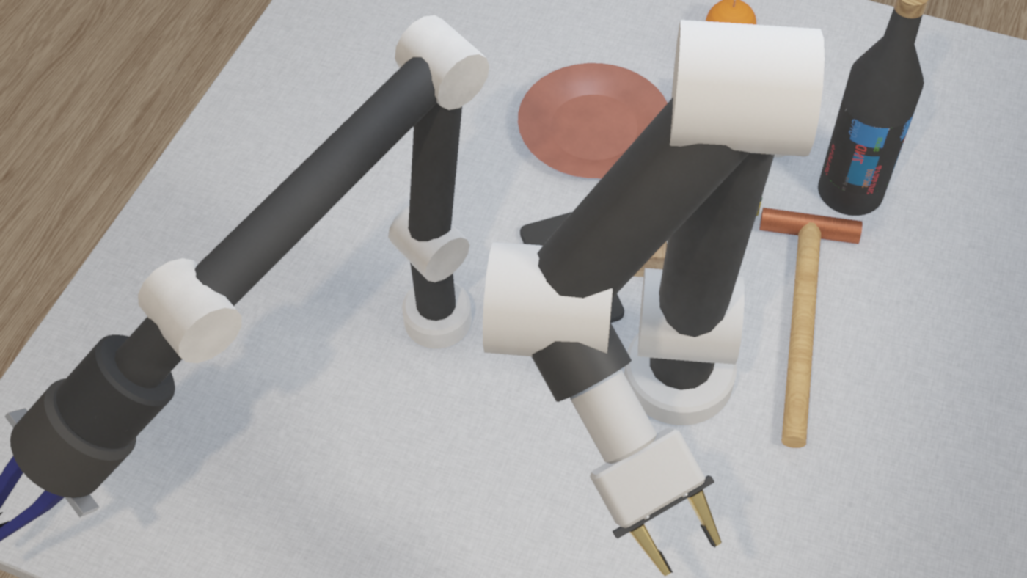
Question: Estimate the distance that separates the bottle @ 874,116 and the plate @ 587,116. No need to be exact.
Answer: 0.4 metres.

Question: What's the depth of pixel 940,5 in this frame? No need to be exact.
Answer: 2.7 metres.

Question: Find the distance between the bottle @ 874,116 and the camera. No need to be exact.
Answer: 1.3 metres.

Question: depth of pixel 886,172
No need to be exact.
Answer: 1.4 metres.

